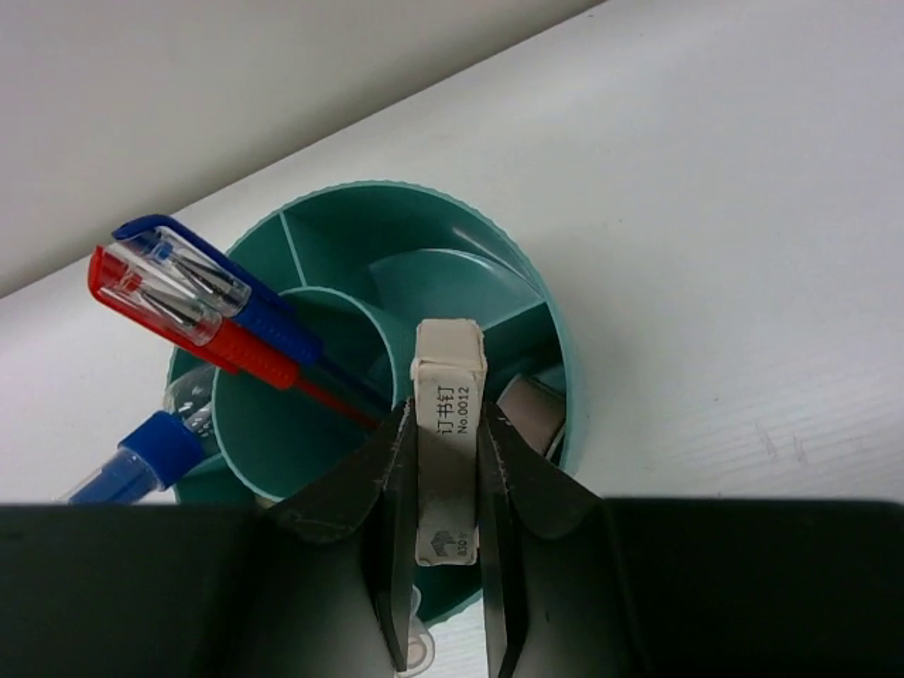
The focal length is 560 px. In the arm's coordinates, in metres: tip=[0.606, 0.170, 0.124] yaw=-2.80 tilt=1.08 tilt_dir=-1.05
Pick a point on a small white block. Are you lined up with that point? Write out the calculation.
Small white block: at (447, 370)
Spot straight below the gripper: (530, 427)
Gap right in the image: about 0.011 m, after correcting for the viewing angle (in raw pixels, the point is left of the landing spot)
Gap up in the image: about 0.007 m
Image right, in the arm's axes = (cos(yaw), sin(yaw)) = (cos(-2.80), sin(-2.80)) = (-0.942, -0.335)
Image up, in the arm's axes = (-sin(yaw), cos(yaw)) = (0.335, -0.942)
Move = gap right * image right + gap up * image up = 0.011 * (-0.942, -0.335) + 0.007 * (0.335, -0.942) = (-0.008, -0.010) m
Goal = tip + move = (0.606, 0.170) + (-0.008, -0.010) = (0.598, 0.160) m
Distance to move = sqrt((-0.008)^2 + (-0.010)^2) = 0.013 m
Lined up (within 0.02 m)? 0.013 < 0.02, so yes
